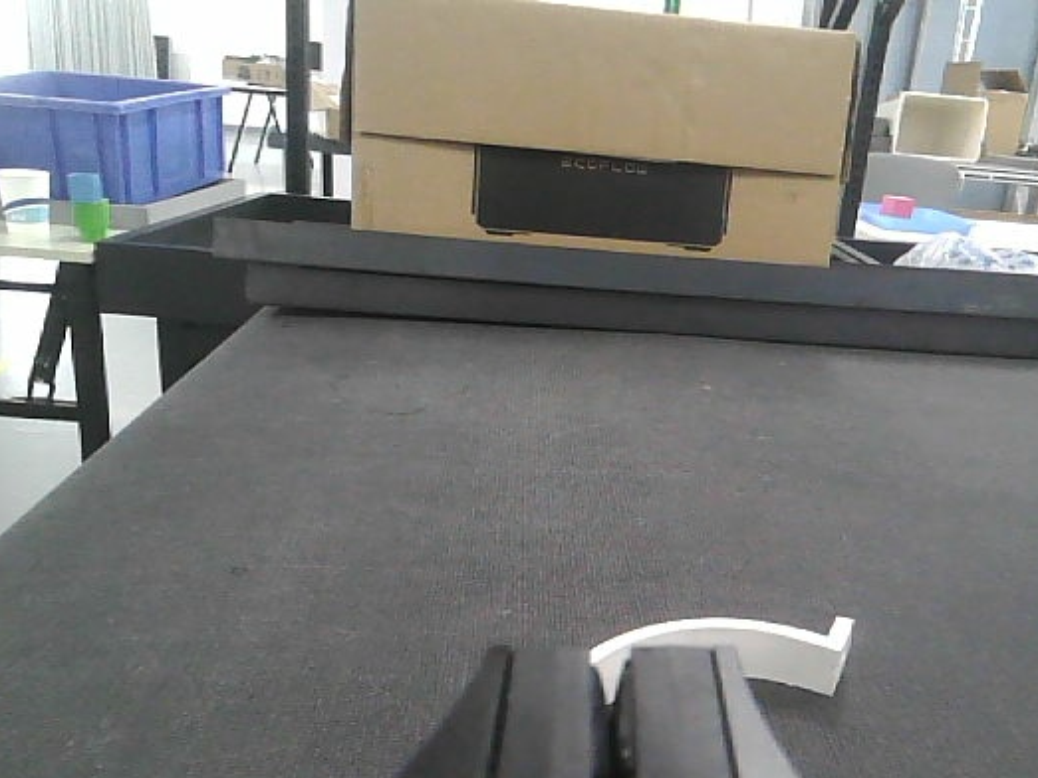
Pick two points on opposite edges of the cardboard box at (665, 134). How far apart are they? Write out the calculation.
True size ≈ 45.3 cm
Edge pixels: (355, 108), (842, 149)
Size in pixels = sqrt((842 - 355)^2 + (149 - 108)^2) = 489 px
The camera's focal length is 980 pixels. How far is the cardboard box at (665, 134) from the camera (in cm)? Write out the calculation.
Depth = focal length * true size / size in pixels = 980 * 45.3 / 489 = 90.8 cm
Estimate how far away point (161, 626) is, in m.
0.413
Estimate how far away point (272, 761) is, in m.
0.336
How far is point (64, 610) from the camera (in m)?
0.420
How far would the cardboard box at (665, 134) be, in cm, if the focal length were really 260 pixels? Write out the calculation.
Depth = focal length * true size / size in pixels = 260 * 45.3 / 489 = 24.1 cm
